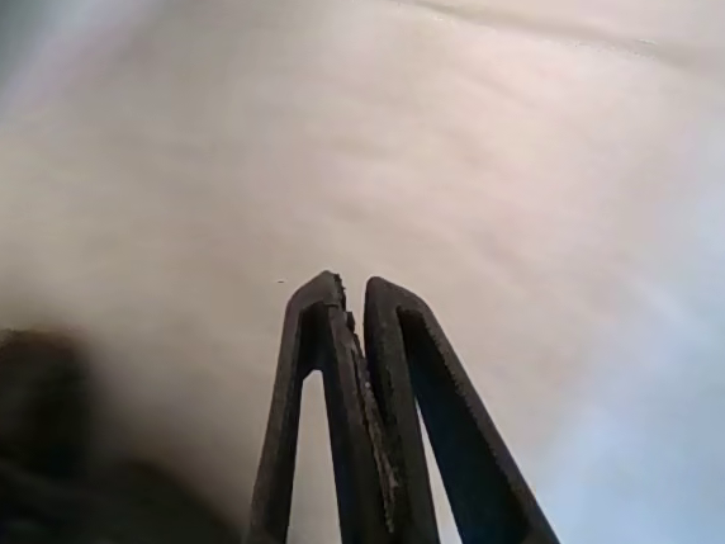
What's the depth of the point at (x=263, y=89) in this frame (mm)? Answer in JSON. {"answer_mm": 543}
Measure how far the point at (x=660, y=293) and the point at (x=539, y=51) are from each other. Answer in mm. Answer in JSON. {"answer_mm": 185}
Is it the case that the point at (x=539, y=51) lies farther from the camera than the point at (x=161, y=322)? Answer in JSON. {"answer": false}
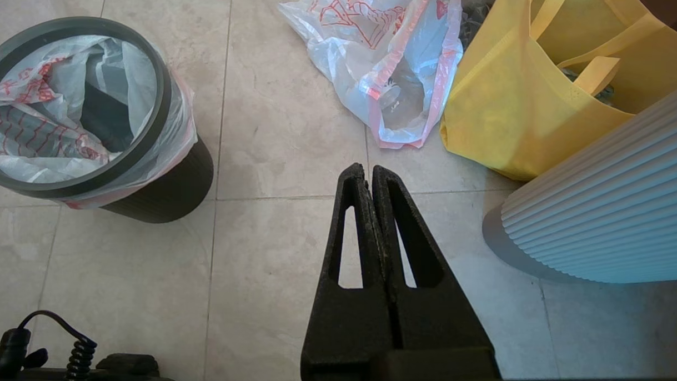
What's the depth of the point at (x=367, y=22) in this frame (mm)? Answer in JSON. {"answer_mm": 697}
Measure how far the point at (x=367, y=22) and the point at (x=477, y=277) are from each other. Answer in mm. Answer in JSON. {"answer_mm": 533}
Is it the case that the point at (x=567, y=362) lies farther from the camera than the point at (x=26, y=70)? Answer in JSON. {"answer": true}
